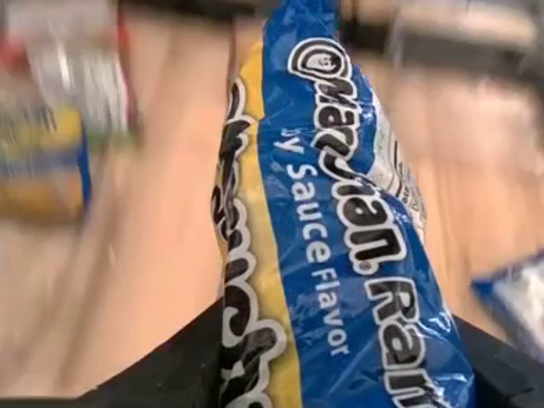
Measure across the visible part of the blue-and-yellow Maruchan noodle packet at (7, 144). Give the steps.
True size ≈ 11.8 cm
Endpoints: (1, 212), (13, 84)
Size in pixels = √((13 - 1)² + (212 - 84)²) = 129 px
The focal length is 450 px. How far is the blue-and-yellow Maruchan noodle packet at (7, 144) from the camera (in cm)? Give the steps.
Depth = focal length · true size / size in pixels = 450 · 11.8 / 129 = 41.2 cm
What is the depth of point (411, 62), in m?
0.66
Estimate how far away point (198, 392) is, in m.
0.06
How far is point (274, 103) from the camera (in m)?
0.10
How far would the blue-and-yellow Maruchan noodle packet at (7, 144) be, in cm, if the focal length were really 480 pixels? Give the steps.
Depth = focal length · true size / size in pixels = 480 · 11.8 / 129 = 43.9 cm
